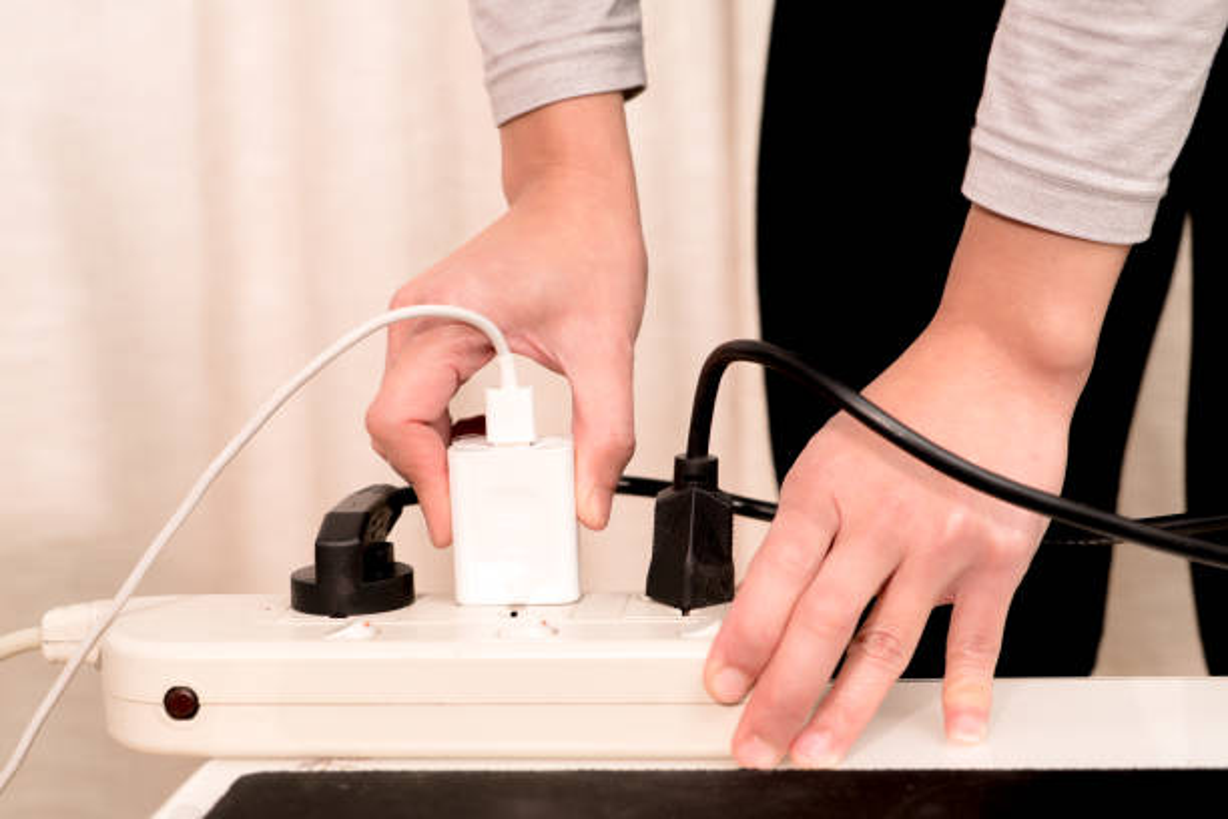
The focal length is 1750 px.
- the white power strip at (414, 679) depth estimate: 53.4 centimetres
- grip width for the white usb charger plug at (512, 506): 4.0 centimetres
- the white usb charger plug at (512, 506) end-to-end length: 8.1 centimetres
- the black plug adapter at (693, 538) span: 4.9 centimetres
